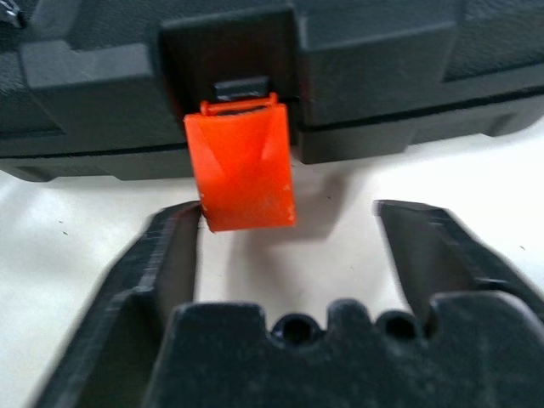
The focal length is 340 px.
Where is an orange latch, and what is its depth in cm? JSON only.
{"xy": [239, 139], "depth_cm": 8.8}
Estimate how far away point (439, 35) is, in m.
0.082
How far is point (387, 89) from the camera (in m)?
0.096
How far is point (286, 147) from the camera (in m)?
0.088
